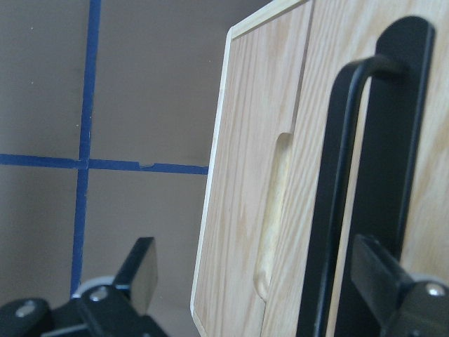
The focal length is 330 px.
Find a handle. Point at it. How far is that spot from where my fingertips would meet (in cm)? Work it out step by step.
Where the fingertips would meet: pixel (253, 247), depth ≈ 15.9 cm
Handle: pixel (398, 66), depth ≈ 14.6 cm
Forward = object depth − fingertip depth = 14.6 − 15.9 = -1.3 cm
Right of the fingertips ≈ 6.3 cm
Down from the fingertips ≈ -8.4 cm
Distance = √(forward² + right² + down²) = √((-1.3)² + 6.3² + (-8.4)²) = 10.6 cm
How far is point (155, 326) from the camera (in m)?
0.080
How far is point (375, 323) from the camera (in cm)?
15.1
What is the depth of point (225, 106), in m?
0.345
